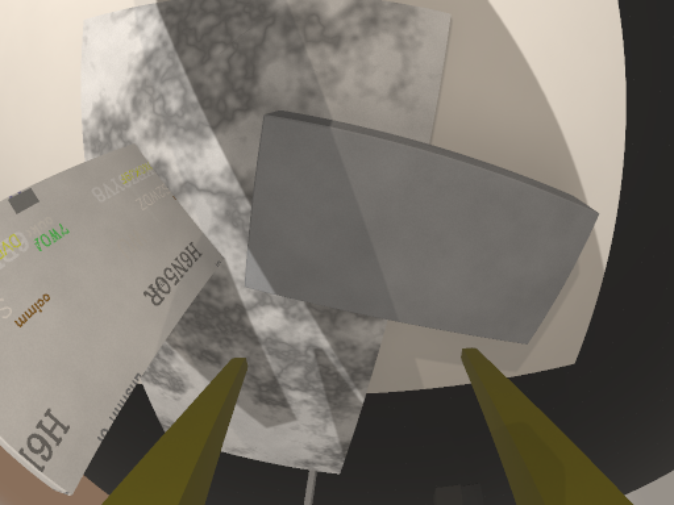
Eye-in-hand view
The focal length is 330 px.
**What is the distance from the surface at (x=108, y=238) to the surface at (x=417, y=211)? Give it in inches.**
6

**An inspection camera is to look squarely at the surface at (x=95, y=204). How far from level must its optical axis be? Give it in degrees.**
0

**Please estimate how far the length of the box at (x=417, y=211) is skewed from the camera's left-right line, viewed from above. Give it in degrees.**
12

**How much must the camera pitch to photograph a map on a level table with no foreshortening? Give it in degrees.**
28

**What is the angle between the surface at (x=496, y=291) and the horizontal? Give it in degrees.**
0

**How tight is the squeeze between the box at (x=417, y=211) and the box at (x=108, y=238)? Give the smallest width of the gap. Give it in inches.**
1

